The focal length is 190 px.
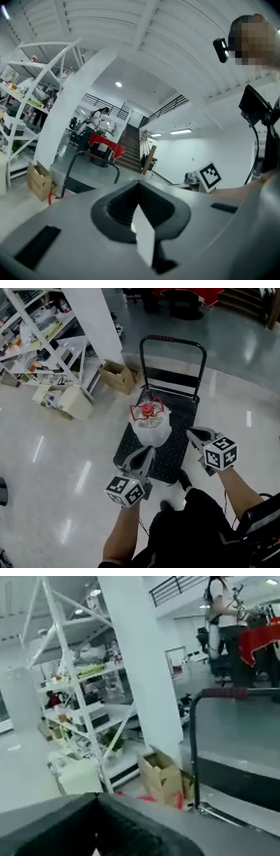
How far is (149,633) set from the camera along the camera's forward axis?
135.1 cm

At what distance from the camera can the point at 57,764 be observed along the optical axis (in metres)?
1.60

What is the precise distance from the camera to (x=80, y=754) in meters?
1.99

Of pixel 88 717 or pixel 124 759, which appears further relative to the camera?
pixel 124 759

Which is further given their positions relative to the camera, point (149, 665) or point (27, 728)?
point (27, 728)

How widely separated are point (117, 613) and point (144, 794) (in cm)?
142.9

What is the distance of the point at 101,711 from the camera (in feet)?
4.97

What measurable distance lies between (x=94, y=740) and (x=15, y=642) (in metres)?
5.32

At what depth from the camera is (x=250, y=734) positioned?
58.09 inches

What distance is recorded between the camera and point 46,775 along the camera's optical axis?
2.21 metres

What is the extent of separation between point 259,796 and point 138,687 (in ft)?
3.47

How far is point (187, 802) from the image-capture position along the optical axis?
1.34 metres

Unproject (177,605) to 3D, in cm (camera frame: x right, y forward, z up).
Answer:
(161.8, 697.8, 428.3)

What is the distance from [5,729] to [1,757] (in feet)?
7.68

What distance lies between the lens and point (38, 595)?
1.30 meters

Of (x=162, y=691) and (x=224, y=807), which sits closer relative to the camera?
(x=224, y=807)

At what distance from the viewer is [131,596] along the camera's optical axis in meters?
1.25

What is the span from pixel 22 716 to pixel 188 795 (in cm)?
551.1

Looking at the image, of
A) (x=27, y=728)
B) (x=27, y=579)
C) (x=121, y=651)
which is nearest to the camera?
(x=121, y=651)

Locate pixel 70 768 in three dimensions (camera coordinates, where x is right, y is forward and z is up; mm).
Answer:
(-505, 1349, -403)

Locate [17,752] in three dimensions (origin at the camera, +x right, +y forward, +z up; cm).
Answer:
(-239.1, 328.5, -76.7)

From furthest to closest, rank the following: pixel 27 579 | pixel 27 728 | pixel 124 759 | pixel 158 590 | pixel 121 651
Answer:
pixel 158 590
pixel 27 728
pixel 27 579
pixel 124 759
pixel 121 651

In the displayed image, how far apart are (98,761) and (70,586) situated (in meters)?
1.53
